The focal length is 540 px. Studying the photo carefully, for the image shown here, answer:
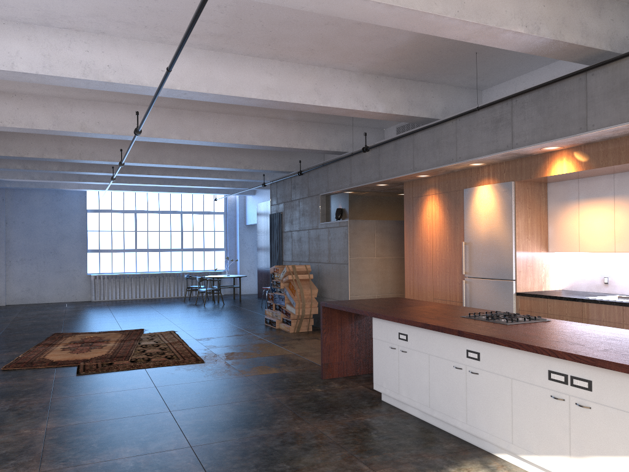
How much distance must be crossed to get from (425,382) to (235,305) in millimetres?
11554

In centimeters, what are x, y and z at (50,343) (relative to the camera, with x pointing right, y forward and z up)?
(-496, 940, -166)

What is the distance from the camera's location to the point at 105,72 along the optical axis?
5.91m

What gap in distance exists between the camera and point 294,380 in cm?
673

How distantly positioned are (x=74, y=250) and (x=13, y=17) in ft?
44.1

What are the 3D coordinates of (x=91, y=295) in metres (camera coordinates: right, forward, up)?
(-7.94, 17.57, -1.53)

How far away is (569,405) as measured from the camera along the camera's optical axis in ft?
11.6

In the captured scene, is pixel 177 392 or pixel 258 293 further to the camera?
pixel 258 293

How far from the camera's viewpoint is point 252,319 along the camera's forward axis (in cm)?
1263

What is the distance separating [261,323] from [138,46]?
702 centimetres

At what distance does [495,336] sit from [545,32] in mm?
2764

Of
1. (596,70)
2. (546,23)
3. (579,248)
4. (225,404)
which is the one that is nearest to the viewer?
(546,23)

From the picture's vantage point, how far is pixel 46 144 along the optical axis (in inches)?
422

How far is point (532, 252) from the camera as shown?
694cm

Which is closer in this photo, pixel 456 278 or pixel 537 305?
pixel 537 305

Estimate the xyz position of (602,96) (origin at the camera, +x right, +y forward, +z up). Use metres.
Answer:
(2.50, 5.12, 1.43)

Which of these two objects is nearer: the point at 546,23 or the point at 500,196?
the point at 546,23

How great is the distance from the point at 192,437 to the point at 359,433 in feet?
4.75

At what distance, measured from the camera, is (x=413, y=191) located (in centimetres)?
887

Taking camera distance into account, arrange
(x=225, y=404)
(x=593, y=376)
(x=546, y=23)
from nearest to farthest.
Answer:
(x=593, y=376), (x=546, y=23), (x=225, y=404)

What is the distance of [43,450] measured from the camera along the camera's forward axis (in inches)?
175

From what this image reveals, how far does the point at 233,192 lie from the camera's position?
1822cm

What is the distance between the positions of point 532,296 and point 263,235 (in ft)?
39.8
